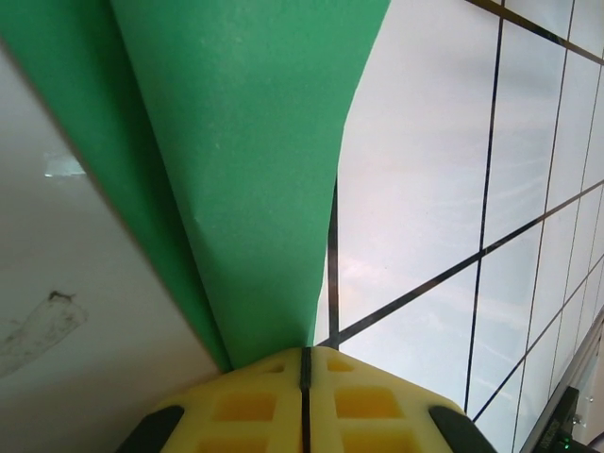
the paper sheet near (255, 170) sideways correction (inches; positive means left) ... 0.4
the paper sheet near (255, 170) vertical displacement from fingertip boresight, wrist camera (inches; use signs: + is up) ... 2.0
